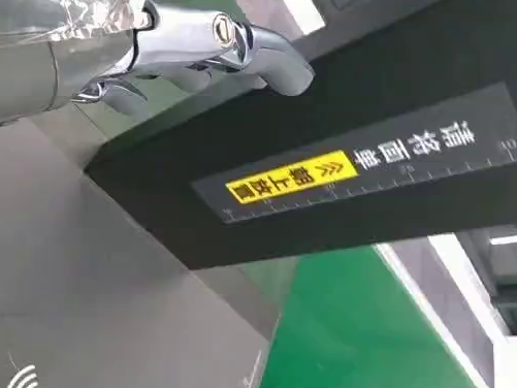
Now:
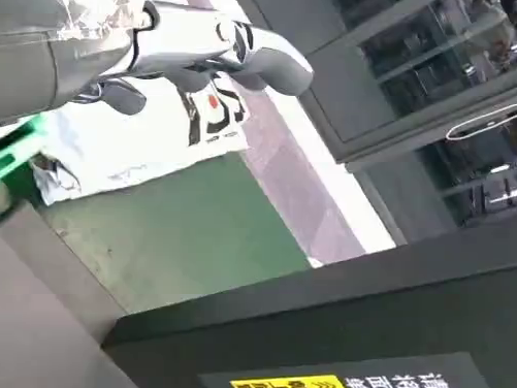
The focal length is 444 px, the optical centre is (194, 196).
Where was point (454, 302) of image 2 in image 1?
[498, 7]
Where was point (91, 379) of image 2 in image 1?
[76, 203]
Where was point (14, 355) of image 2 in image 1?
out of view
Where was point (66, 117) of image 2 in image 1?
out of view
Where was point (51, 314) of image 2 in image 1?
[23, 134]
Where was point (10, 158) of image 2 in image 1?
out of view
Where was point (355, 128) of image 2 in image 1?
out of view
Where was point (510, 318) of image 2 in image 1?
out of view
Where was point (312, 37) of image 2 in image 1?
out of view
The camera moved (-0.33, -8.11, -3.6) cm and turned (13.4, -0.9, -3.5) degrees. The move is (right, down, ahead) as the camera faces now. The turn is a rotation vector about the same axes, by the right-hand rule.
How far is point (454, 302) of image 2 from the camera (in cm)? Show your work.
In image 1: (498, 7)
Lens distortion: small
Without the rotation = (498, 7) rotated by (-13.4, 0.9, 3.5) degrees = (496, 137)
Parallax in y = 137 - 302 = -165 px
Pixels from centre = 137 - 196 = -59 px
Depth = (focal length * move down - pixels from centre * move ahead) / parallax = (444 * (-8.11) - (-59) * (-3.6)) / (-165) = (-3600.84 - 212.4) / (-165) = -3813.24 / (-165) = 23.1 cm
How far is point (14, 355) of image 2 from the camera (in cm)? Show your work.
In image 1: out of view, so can't triangulate
Depth by eye: about 36.6 cm
